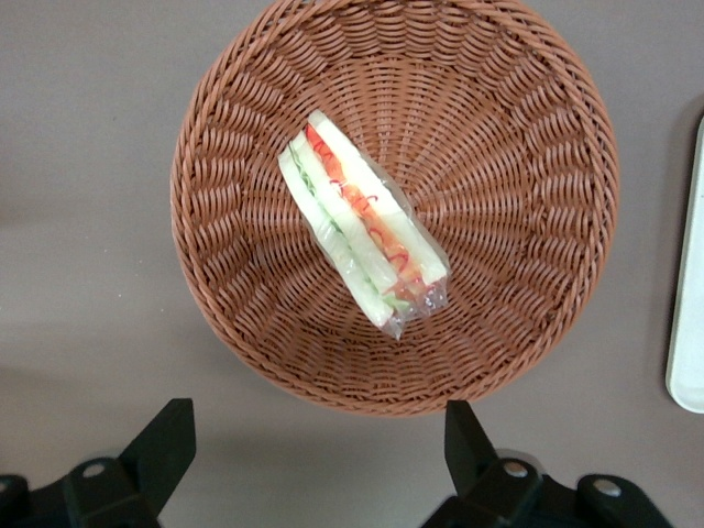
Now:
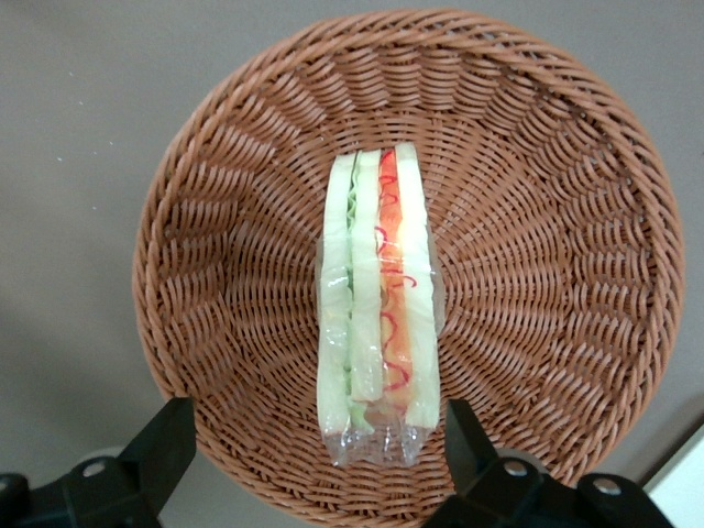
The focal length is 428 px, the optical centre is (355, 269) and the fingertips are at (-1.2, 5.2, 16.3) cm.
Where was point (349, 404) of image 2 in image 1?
[382, 298]
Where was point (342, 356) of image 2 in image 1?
[360, 274]
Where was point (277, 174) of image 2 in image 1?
[252, 199]
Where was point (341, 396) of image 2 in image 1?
[373, 297]
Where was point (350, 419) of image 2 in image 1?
[389, 307]
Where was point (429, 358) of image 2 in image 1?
[412, 235]
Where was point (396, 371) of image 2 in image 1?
[397, 258]
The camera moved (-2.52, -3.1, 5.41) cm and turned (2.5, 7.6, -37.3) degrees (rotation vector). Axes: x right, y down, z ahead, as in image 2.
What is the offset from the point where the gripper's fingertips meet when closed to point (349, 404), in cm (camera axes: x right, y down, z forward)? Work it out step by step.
In image 1: (382, 298)
Lens distortion: small
Without the rotation = (382, 298) rotated by (-2.5, -7.6, 37.3) degrees = (300, 308)
Parallax in y = 308 - 404 = -96 px
Pixels from centre = 308 - 269 = 39 px
Depth = (focal length * move down - pixels from centre * move ahead) / parallax = (428 * (-3.1) - 39 * 5.41) / (-96) = (-1326.8 - 210.99) / (-96) = -1537.79 / (-96) = 16.0 cm
Right of the camera = (x - centre x) * depth / focal length = (349 - 355) * 16.0 / 428 = -0.2 cm
Down from the camera = (y - centre y) * depth / focal length = (404 - 269) * 16.0 / 428 = 5.0 cm
Offset = (right, down, depth) - fingertips = (-0.2, 5.0, 16.0) - (-1.2, 5.2, 16.3) = (1.0, -0.2, -0.3) cm
Would the fingertips close on that exact spot? yes
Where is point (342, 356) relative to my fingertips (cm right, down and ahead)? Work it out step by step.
In image 1: (360, 274)
Lens distortion: small
Without the rotation = (360, 274) rotated by (-2.5, -7.6, 37.3) degrees = (297, 276)
Parallax in y = 276 - 356 = -80 px
Pixels from centre = 276 - 269 = 7 px
Depth = (focal length * move down - pixels from centre * move ahead) / parallax = (428 * (-3.1) - 7 * 5.41) / (-80) = (-1326.8 - 37.87) / (-80) = -1364.67 / (-80) = 17.1 cm
Right of the camera = (x - centre x) * depth / focal length = (342 - 355) * 17.1 / 428 = -0.5 cm
Down from the camera = (y - centre y) * depth / focal length = (356 - 269) * 17.1 / 428 = 3.5 cm
Offset = (right, down, depth) - fingertips = (-0.5, 3.5, 17.1) - (-1.2, 5.2, 16.3) = (0.7, -1.7, 0.8) cm
Would the fingertips close on that exact spot? maybe
